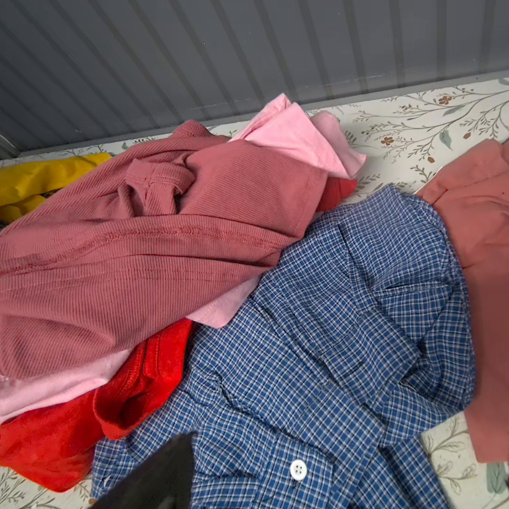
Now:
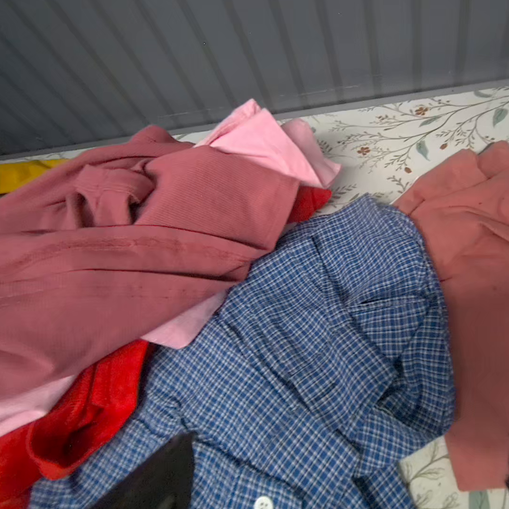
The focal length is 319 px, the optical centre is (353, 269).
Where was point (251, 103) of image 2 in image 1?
[282, 97]
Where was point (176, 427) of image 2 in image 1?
[217, 398]
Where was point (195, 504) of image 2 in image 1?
[236, 466]
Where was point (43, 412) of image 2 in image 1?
[105, 380]
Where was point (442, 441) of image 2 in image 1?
[462, 417]
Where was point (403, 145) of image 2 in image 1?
[427, 135]
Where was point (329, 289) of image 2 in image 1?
[355, 275]
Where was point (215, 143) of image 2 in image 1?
[249, 136]
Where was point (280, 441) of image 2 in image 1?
[313, 412]
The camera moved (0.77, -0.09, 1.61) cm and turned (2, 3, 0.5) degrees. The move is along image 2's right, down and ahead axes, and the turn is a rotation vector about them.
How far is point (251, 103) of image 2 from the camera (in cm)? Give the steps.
Same point in image 1: (282, 97)
Lens distortion: small, but non-square pixels can throw off triangulation
Depth by eye: about 28.9 cm
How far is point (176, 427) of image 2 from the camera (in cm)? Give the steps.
Same point in image 1: (217, 398)
Lens distortion: small, but non-square pixels can throw off triangulation
Depth by eye: about 23.8 cm
